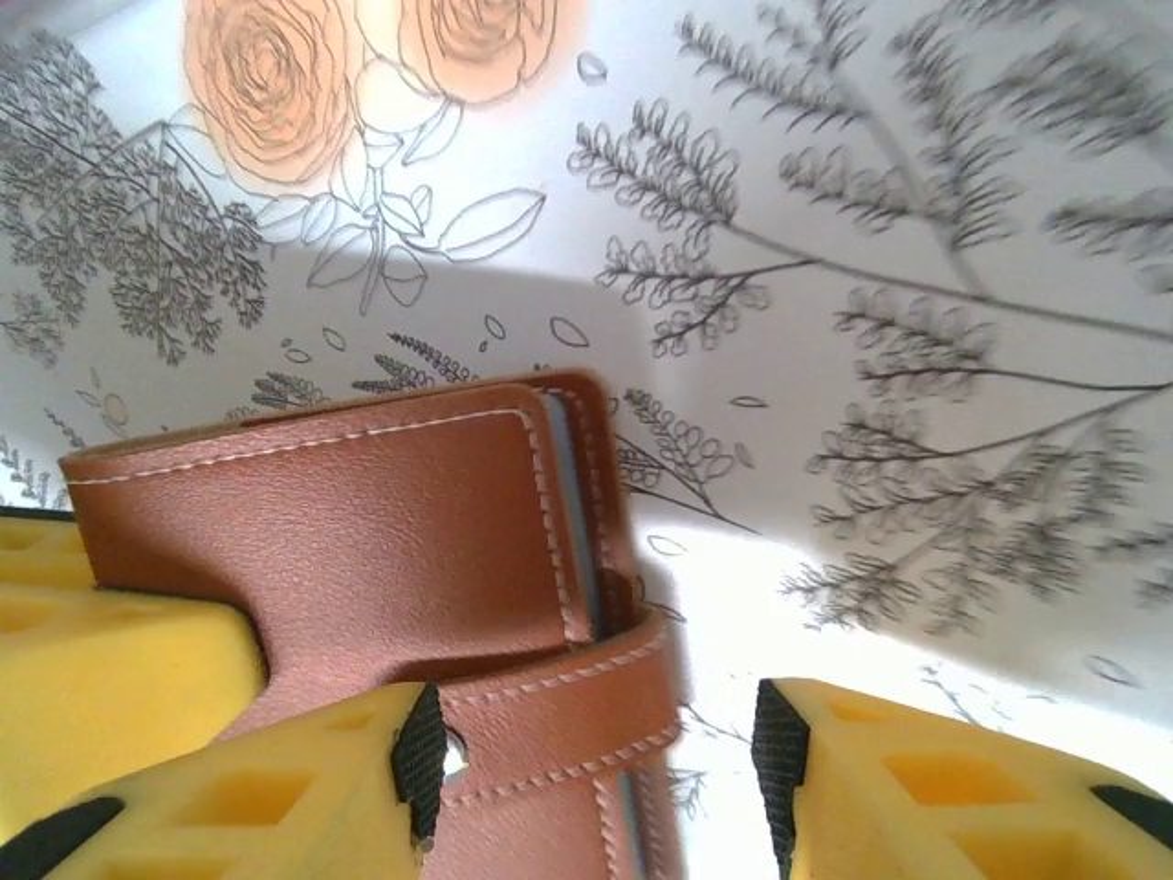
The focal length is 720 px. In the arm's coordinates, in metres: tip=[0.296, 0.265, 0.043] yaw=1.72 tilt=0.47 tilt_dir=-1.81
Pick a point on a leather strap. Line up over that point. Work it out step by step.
Leather strap: pixel (550, 725)
Spot straight below the gripper: (633, 667)
Offset right in the image ≈ -0.009 m
Offset up in the image ≈ -0.007 m
Image right, in the arm's axes = (cos(yaw), sin(yaw)) = (cos(1.72), sin(1.72)) = (-0.149, 0.989)
Image up, in the arm's axes = (-sin(yaw), cos(yaw)) = (-0.989, -0.149)
Move = offset right * image right + offset up * image up = -0.009 * (-0.149, 0.989) + (-0.007) * (-0.989, -0.149) = (0.008, -0.008) m
Goal = tip + move = (0.296, 0.265) + (0.008, -0.008) = (0.304, 0.257) m
Distance to move = sqrt(0.008^2 + (-0.008)^2) = 0.011 m
Already lined up (within 0.02 m)? 0.011 < 0.02, so yes
